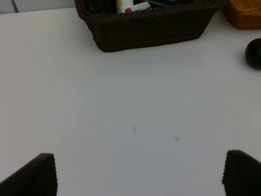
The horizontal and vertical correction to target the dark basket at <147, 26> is 3 centimeters right and 1 centimeter up.
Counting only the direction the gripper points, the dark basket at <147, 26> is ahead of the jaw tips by 41 centimeters.
